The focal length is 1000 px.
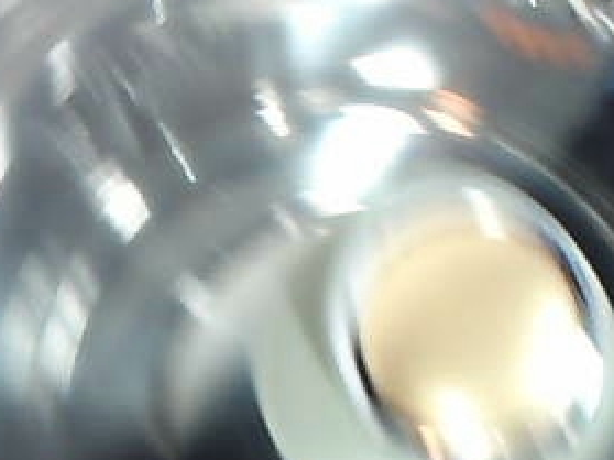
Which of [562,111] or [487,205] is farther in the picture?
[562,111]

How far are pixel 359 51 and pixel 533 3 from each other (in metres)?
0.049

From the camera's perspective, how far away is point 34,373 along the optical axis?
0.250 m

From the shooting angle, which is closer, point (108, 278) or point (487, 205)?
point (487, 205)

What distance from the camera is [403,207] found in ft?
0.575

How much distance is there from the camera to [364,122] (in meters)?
0.294

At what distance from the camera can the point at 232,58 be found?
0.271 meters

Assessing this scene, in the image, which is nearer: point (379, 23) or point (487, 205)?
point (487, 205)

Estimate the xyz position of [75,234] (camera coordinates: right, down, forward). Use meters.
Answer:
(-0.057, 0.002, 0.262)

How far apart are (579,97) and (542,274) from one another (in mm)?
118

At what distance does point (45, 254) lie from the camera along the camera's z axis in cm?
25.6

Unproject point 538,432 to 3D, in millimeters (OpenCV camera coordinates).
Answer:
(40, 35, 169)

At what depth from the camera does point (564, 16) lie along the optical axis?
0.852 feet

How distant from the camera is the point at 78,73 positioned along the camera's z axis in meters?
0.248

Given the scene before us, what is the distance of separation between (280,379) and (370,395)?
0.023 m

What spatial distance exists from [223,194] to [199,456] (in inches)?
2.84

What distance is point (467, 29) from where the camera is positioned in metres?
0.271

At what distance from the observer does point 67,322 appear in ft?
0.852

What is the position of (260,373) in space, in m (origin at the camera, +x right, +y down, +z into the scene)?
(-0.009, 0.027, 0.186)

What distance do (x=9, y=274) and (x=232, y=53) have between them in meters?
0.079

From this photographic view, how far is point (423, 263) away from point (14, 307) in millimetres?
119
